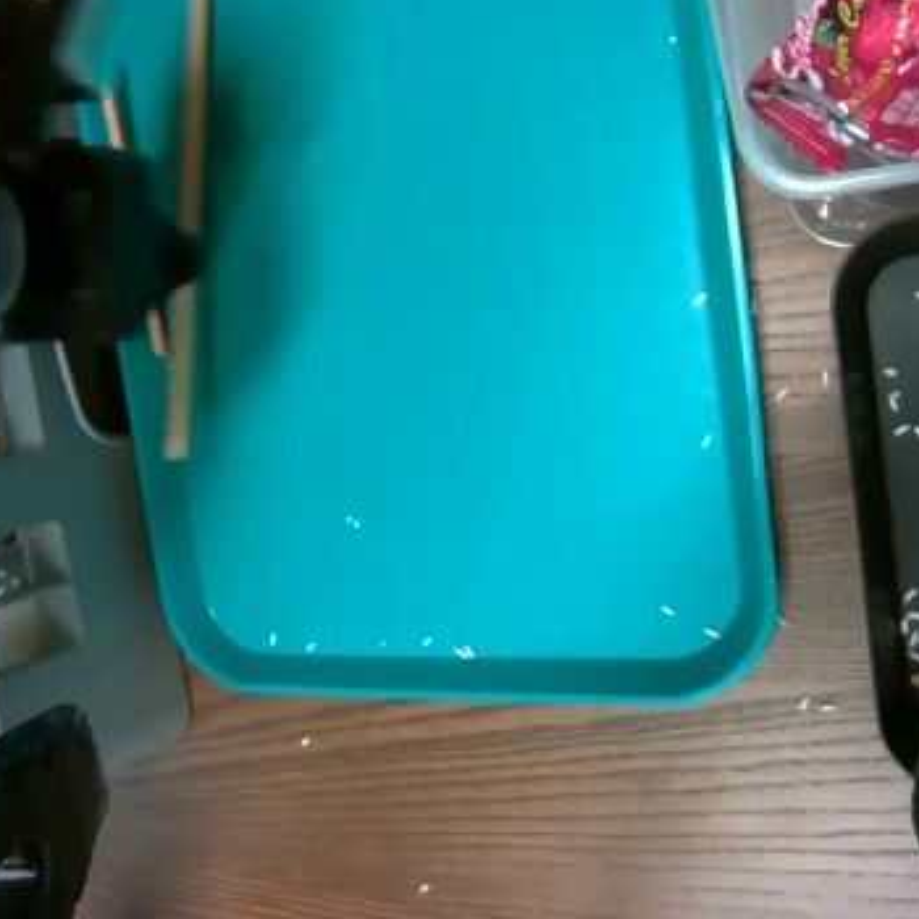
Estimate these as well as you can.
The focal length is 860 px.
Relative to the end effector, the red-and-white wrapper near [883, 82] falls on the right.
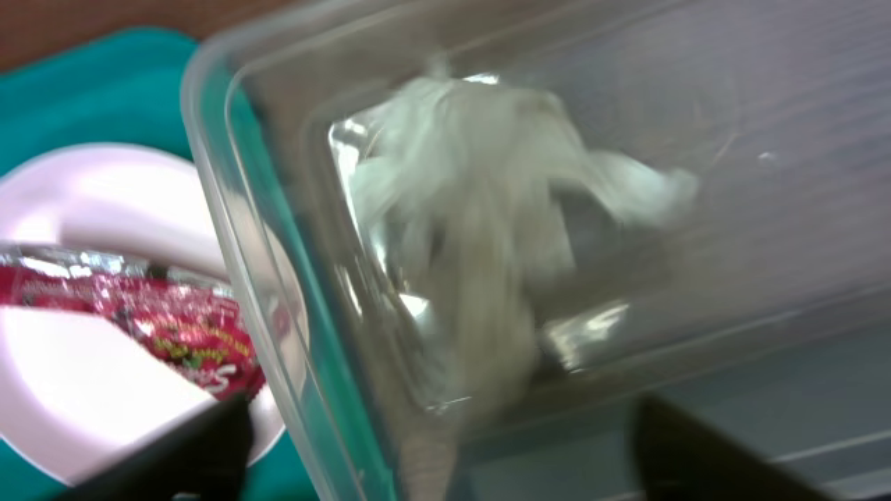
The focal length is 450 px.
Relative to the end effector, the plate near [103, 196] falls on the left.
